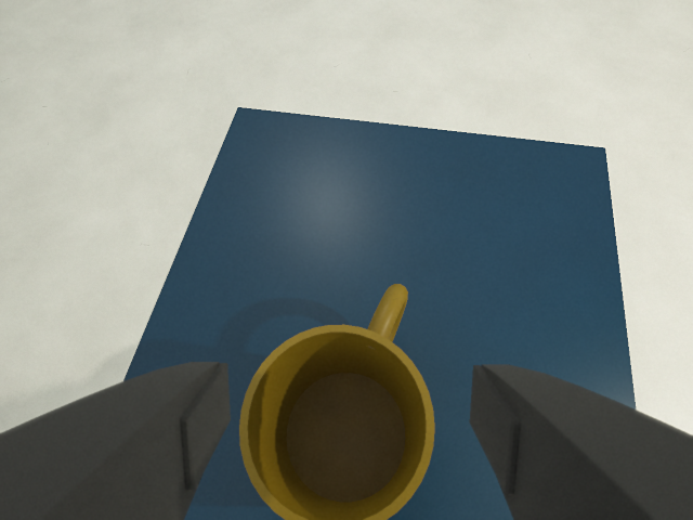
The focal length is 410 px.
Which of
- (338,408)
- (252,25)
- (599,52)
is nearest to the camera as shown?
(338,408)

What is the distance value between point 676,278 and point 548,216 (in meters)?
0.084

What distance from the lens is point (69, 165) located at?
0.318 metres

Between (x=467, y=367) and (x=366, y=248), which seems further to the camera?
(x=366, y=248)

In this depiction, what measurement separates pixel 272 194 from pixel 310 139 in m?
0.058

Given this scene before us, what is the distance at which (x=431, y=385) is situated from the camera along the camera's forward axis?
0.761ft

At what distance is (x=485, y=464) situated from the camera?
213mm

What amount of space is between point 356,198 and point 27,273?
0.759 feet

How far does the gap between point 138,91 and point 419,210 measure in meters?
0.266

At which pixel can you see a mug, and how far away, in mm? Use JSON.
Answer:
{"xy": [339, 421], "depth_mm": 221}

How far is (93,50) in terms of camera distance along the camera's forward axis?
37.9cm

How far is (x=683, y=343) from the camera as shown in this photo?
0.780ft

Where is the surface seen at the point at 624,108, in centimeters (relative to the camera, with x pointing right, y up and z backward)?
(22.0, 12.0, -32.1)

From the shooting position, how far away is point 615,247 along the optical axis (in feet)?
0.874

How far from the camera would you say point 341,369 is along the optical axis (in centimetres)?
22.5

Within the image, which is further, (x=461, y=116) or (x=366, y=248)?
(x=461, y=116)

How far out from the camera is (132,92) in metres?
0.352

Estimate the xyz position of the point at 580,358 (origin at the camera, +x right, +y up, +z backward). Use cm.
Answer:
(13.6, -5.7, -23.6)
